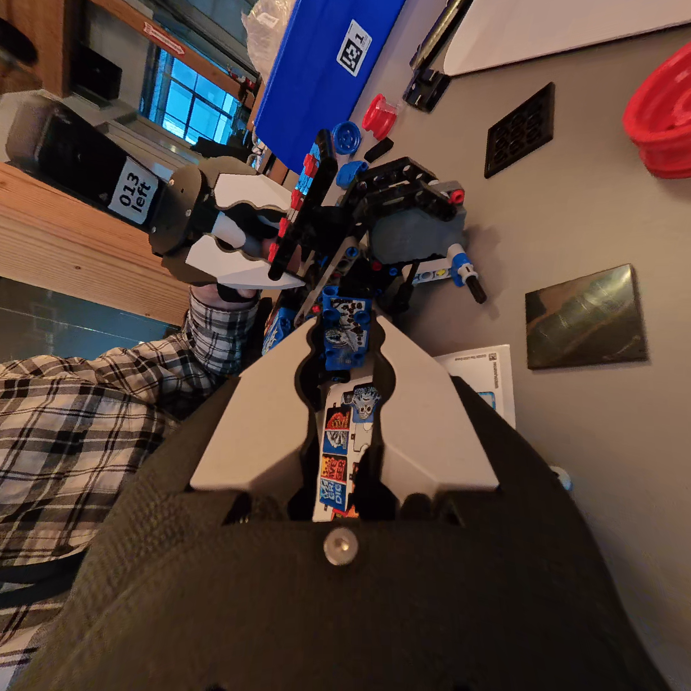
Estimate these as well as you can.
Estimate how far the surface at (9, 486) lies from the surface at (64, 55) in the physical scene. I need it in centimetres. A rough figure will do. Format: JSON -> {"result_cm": 575}
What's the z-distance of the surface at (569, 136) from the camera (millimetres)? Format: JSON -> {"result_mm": 125}
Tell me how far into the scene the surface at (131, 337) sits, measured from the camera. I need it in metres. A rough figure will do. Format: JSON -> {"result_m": 2.29}
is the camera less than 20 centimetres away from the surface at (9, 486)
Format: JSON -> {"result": false}
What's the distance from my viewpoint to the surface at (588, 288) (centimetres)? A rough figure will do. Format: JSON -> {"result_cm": 10}
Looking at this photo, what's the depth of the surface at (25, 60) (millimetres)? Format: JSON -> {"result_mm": 3350}
